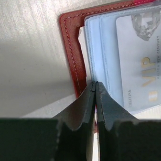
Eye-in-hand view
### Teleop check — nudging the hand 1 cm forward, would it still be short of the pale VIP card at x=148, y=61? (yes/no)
yes

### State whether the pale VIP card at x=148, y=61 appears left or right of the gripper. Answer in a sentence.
Relative to my fingers, the pale VIP card at x=148, y=61 is on my right.

